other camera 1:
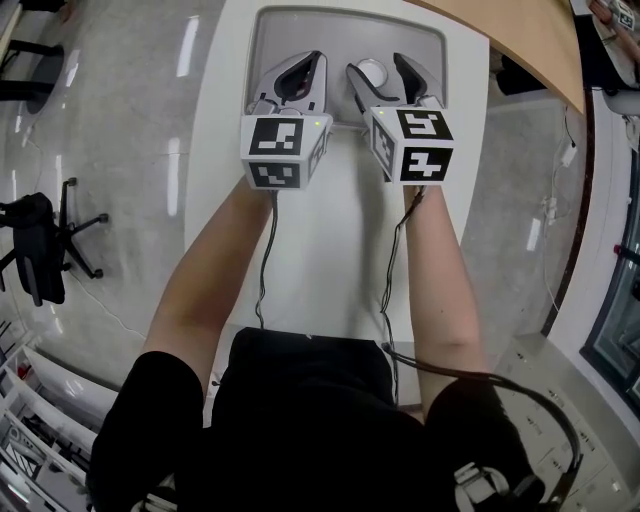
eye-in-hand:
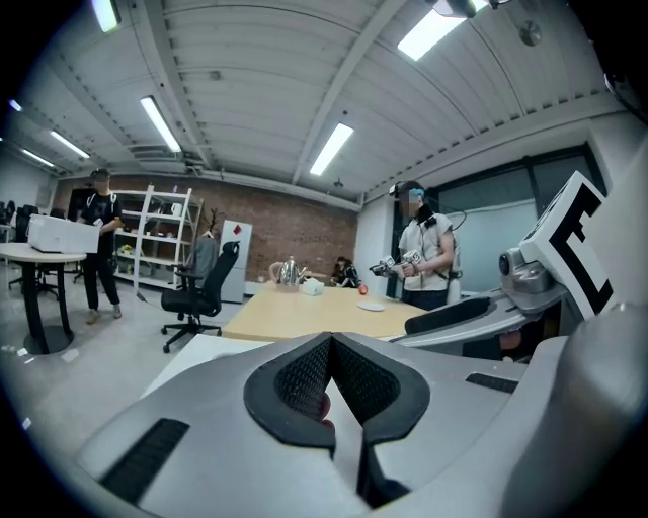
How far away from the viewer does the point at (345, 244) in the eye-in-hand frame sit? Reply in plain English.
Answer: The point at (345, 244) in the eye-in-hand frame appears at a camera distance of 4.0 m.
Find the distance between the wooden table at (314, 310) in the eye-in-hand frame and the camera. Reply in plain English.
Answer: Relative to the camera, the wooden table at (314, 310) in the eye-in-hand frame sits at a depth of 0.7 m.
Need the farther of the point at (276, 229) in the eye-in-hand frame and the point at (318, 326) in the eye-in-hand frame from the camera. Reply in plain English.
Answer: Of the point at (276, 229) in the eye-in-hand frame and the point at (318, 326) in the eye-in-hand frame, the one farther from the camera is the point at (276, 229) in the eye-in-hand frame.
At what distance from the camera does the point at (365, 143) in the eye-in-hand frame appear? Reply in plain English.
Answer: From where the picture was taken, the point at (365, 143) in the eye-in-hand frame is about 2.0 m away.
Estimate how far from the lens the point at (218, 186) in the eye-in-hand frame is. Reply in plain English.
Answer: The point at (218, 186) in the eye-in-hand frame appears at a camera distance of 2.8 m.
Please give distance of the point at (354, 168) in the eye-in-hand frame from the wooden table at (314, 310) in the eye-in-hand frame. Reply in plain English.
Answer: distance from the point at (354, 168) in the eye-in-hand frame to the wooden table at (314, 310) in the eye-in-hand frame is roughly 2.9 m
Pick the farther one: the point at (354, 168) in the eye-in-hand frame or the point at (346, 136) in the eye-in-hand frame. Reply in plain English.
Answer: Seen from the camera, of the point at (354, 168) in the eye-in-hand frame and the point at (346, 136) in the eye-in-hand frame the further one is the point at (354, 168) in the eye-in-hand frame.
